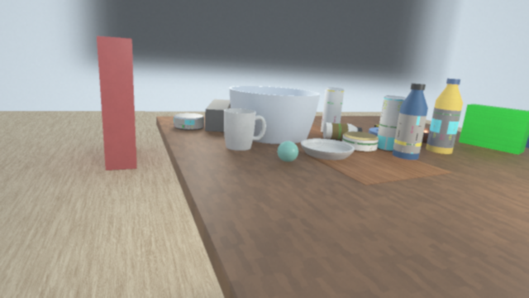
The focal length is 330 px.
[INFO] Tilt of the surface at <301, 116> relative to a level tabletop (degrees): 80 degrees
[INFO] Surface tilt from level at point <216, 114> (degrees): 89 degrees
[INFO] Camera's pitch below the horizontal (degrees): 15 degrees
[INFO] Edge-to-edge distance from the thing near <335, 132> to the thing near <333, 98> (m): 0.027 m
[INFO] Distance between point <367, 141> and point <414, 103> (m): 0.131 m
